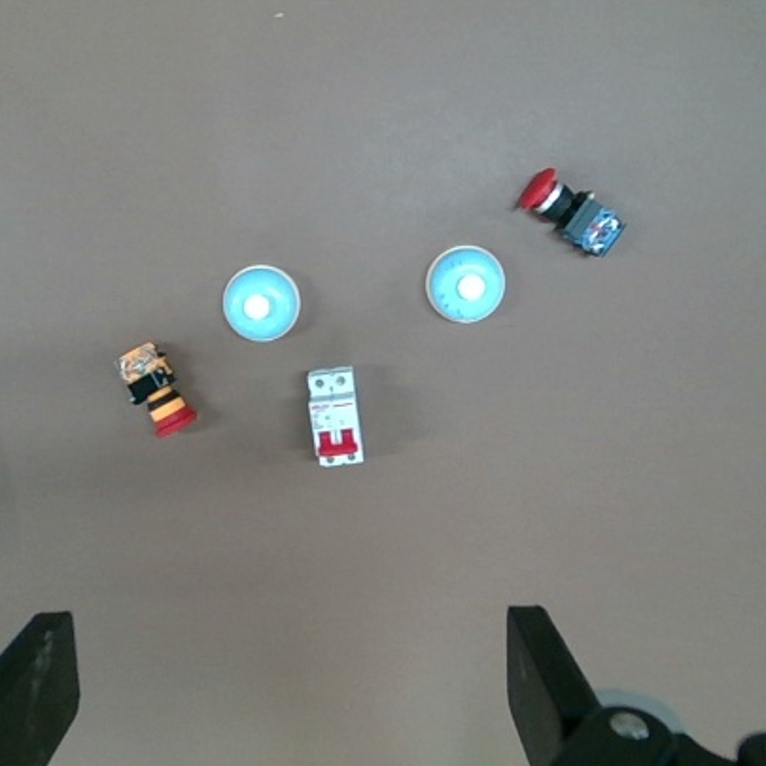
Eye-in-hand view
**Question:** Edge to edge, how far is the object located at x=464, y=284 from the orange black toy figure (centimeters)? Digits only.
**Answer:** 21.6

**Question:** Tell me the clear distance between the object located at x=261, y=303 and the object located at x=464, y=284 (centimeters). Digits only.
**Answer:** 10.2

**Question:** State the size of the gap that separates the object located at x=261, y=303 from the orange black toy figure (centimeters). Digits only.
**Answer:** 6.4

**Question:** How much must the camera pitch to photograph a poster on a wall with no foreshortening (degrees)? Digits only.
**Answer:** 78

